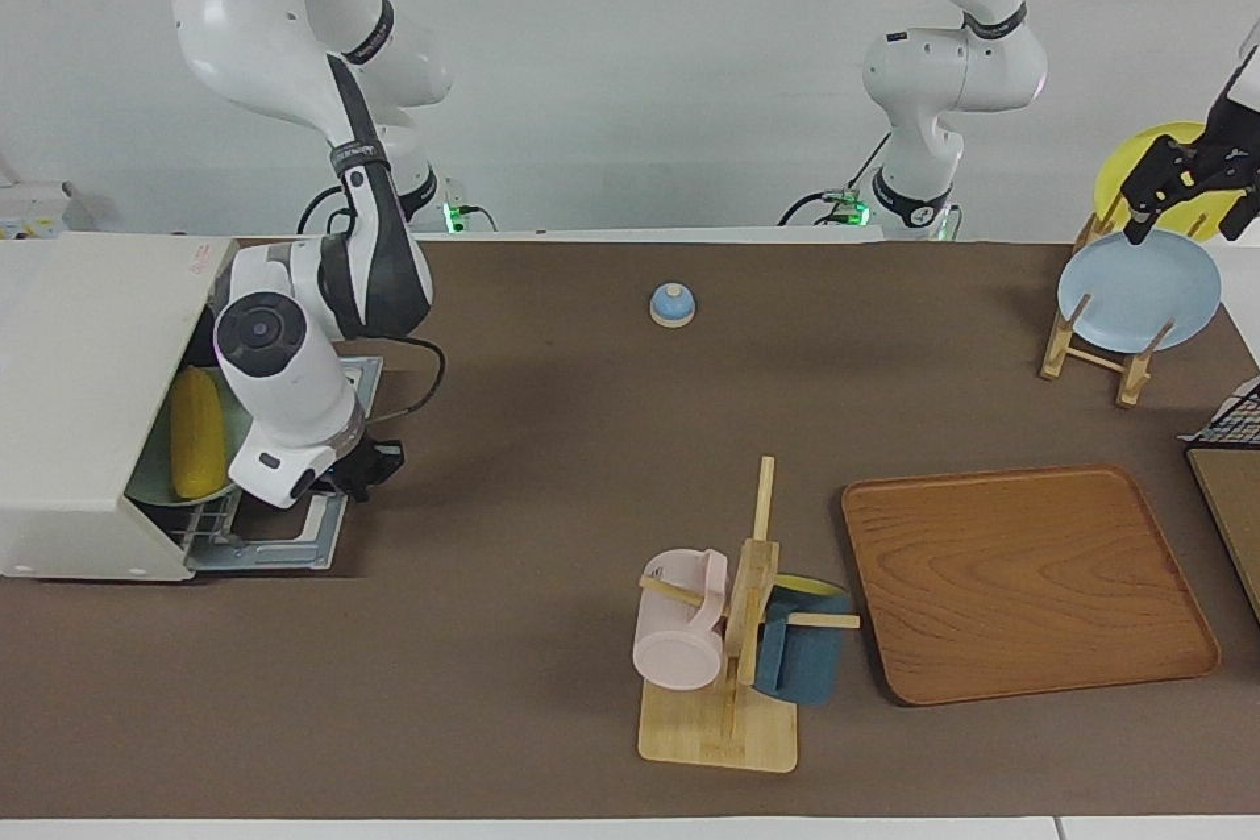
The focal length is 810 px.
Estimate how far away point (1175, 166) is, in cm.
65.3
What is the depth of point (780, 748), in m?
0.817
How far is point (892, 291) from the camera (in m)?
1.194
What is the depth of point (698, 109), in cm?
177.6
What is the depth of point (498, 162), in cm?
186.2
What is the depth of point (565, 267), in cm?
121.2
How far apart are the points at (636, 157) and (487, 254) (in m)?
0.753
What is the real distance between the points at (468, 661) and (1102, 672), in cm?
68.3
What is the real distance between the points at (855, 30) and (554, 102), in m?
0.636
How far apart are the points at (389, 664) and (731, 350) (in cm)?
58.9
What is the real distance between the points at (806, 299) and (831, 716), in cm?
58.7
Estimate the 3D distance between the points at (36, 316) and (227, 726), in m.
0.482
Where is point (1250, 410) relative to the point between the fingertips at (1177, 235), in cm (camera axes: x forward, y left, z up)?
22.4, -23.1, -16.3
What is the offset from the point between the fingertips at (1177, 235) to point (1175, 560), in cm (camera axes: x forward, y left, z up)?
20.8, -13.2, -33.8
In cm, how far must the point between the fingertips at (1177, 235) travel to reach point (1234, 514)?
43.1
